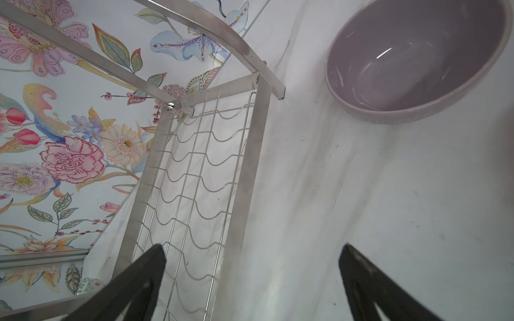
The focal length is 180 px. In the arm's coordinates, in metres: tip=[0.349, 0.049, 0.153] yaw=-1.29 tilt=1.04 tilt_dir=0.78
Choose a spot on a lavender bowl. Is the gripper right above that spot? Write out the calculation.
Lavender bowl: pixel (413, 51)
Where the gripper would land: (329, 241)
Offset right in the image ≈ 0.115 m
Offset up in the image ≈ 0.166 m
Image right, in the arm's axes = (cos(yaw), sin(yaw)) = (cos(-1.29), sin(-1.29)) = (0.277, -0.961)
Image up, in the arm's axes = (-sin(yaw), cos(yaw)) = (0.961, 0.277)
Move = offset right × image right + offset up × image up = 0.115 × (0.277, -0.961) + 0.166 × (0.961, 0.277) = (0.191, -0.065) m
Goal = tip + move = (0.349, 0.049) + (0.191, -0.065) = (0.540, -0.016) m
Length of the move = √(0.191² + (-0.065)²) = 0.202 m
Lined up (within 0.02 m)? 0.202 ≥ 0.02, so no
